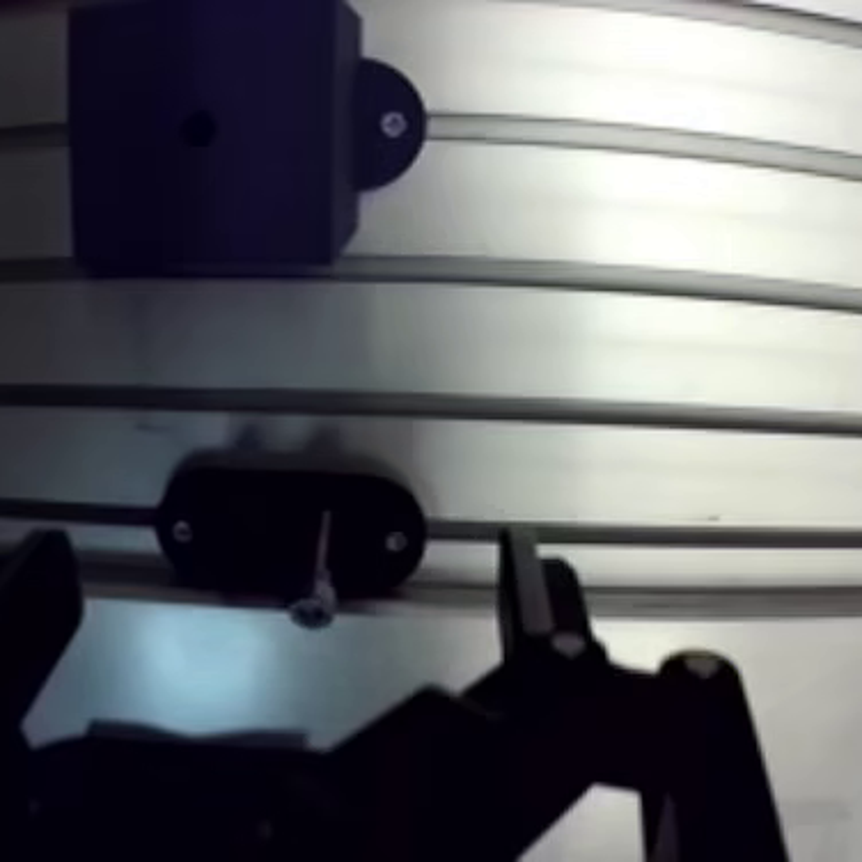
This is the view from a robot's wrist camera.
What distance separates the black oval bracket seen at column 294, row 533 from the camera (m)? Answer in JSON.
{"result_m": 0.325}
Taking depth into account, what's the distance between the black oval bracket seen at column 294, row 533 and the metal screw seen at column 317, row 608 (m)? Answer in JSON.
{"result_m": 0.044}
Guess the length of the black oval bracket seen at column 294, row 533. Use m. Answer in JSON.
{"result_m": 0.104}
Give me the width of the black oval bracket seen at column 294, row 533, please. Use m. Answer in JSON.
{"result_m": 0.060}
